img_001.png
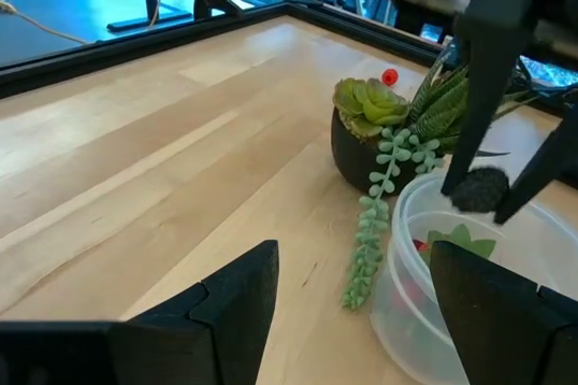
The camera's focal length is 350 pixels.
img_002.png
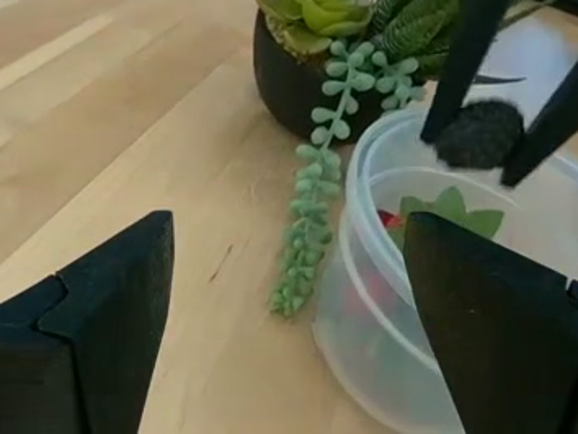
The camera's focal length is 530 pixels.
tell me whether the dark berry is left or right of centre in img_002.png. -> Right.
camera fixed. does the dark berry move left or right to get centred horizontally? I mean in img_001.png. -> Left.
